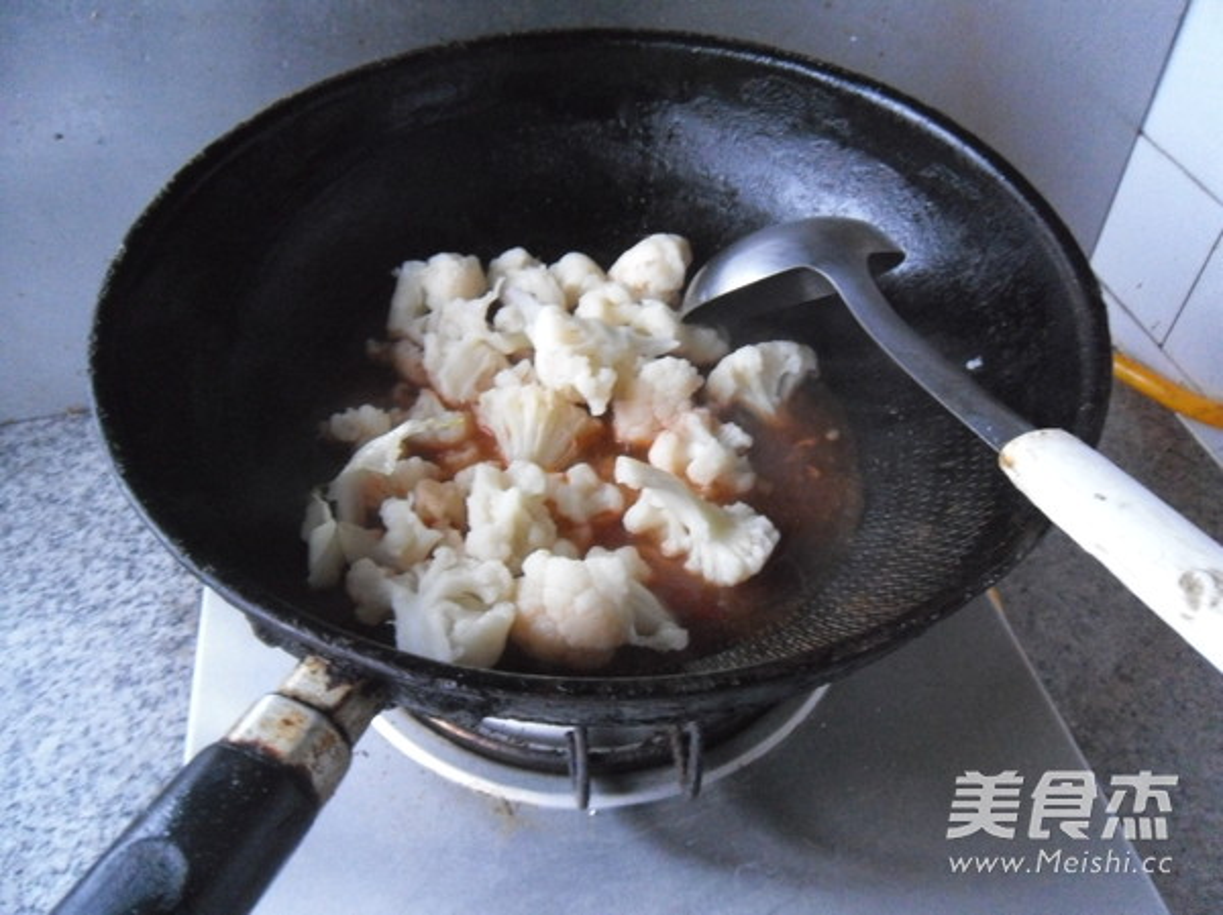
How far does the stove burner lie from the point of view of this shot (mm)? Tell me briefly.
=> 534 millimeters.
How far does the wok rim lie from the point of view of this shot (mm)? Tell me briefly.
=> 430 millimeters.
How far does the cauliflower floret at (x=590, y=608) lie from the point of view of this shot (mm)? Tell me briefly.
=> 507 millimeters.
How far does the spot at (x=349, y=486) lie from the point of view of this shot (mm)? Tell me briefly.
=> 555 millimeters.
